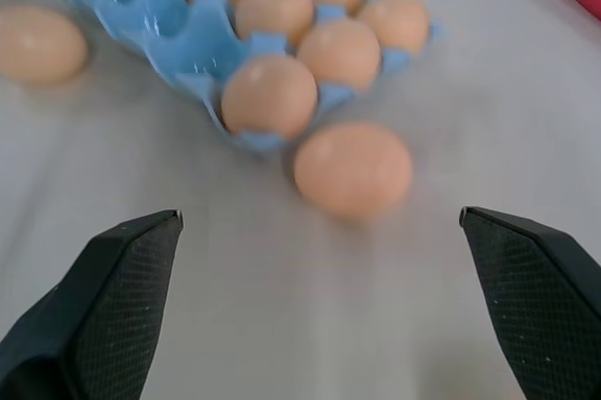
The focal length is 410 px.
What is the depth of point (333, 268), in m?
0.174
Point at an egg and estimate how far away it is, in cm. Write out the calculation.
Position in the image: (353, 168)
Edge pixels: (292, 171), (412, 171)
Apparent span = 412 − 292 = 120 px
True span ≈ 5.5 cm
Distance from the camera = focal length × true span / apparent span = 410 × 5.5 / 120 = 18.8 cm
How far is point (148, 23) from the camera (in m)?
0.248
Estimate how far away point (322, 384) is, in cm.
14.6
